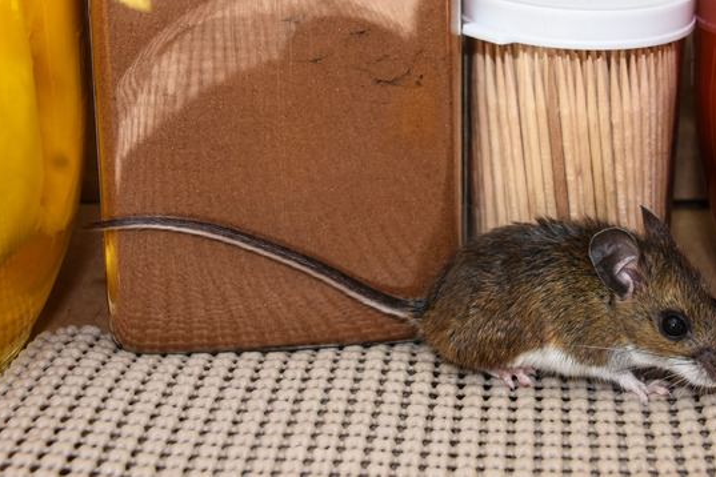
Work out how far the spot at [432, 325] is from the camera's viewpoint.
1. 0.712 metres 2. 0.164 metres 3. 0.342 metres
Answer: 3.
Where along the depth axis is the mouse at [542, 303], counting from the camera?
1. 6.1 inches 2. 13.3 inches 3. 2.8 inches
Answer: 2.
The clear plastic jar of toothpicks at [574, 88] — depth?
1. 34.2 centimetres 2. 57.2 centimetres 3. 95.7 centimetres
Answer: 1.
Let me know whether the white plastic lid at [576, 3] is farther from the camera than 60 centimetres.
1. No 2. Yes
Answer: 1.
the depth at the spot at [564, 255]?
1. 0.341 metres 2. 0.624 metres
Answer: 1.
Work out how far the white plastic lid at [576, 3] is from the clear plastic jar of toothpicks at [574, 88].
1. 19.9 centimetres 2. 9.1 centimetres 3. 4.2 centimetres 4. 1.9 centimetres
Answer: 4.
